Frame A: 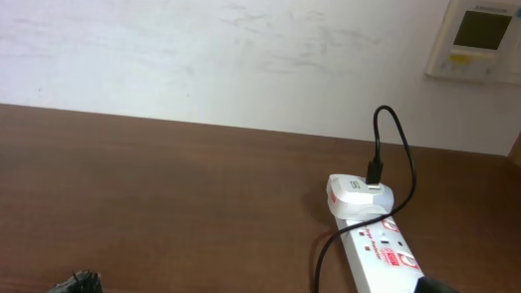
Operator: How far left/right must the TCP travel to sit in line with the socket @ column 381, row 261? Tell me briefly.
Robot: 12 cm to the right to line up with the socket @ column 381, row 261.
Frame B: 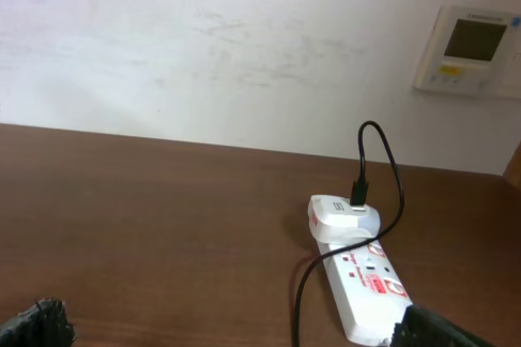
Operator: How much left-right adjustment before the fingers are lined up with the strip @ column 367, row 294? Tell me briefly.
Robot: 11 cm to the right or so.
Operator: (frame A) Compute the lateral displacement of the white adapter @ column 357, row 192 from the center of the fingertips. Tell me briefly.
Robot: Best guess: 11 cm to the right.
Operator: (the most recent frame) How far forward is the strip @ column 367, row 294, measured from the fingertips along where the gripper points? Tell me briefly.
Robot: Around 17 cm forward.
